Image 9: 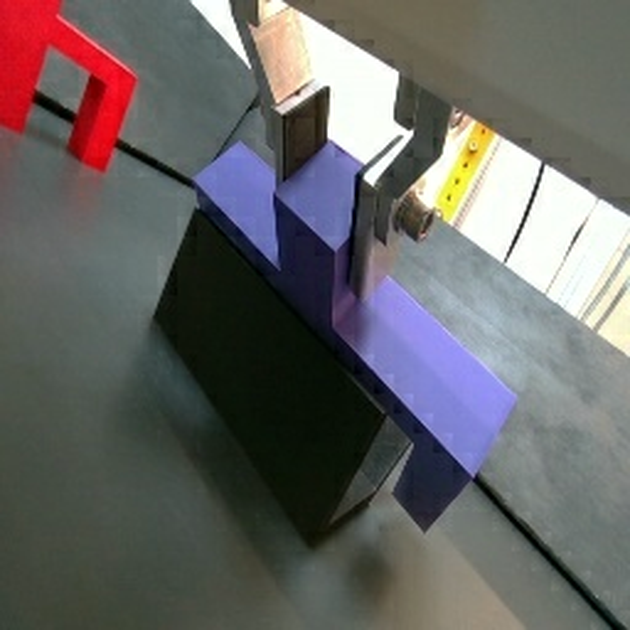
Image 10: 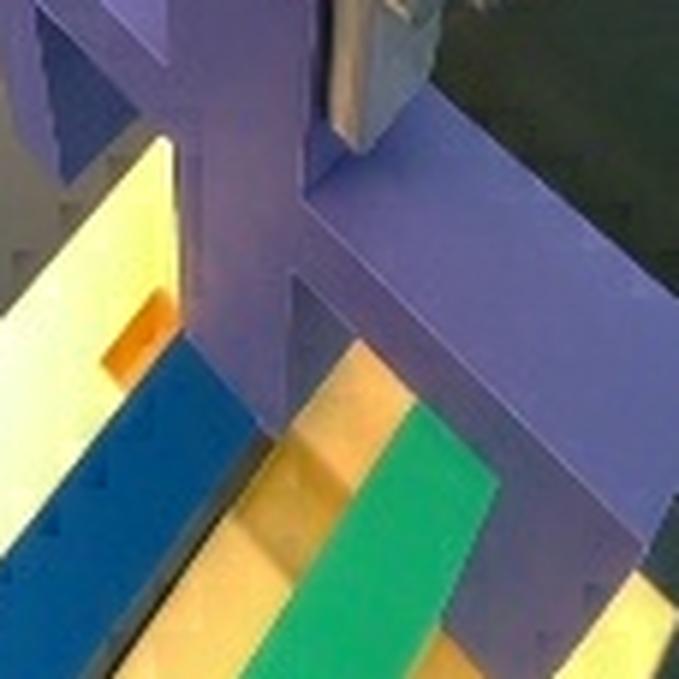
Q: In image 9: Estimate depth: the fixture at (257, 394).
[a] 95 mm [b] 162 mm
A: [b] 162 mm
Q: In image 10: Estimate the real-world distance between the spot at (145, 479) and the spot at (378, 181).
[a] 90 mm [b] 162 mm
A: [b] 162 mm
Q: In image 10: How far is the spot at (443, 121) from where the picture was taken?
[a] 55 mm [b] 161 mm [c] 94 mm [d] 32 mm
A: [b] 161 mm
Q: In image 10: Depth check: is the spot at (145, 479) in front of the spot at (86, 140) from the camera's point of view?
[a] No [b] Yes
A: [a] No
